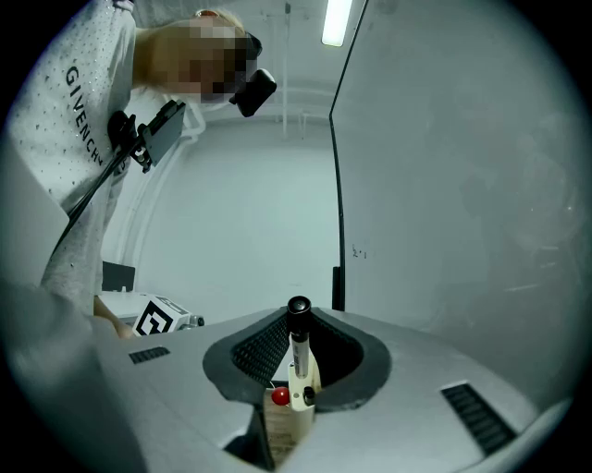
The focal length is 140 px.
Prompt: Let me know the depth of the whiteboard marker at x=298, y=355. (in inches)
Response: 4.4 inches

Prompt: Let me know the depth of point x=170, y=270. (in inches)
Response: 58.6 inches

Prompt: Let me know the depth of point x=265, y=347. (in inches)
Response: 2.7 inches

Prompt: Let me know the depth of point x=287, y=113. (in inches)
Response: 85.8 inches

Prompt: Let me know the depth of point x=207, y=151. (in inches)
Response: 83.2 inches

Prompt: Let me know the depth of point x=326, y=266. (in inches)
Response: 62.0 inches

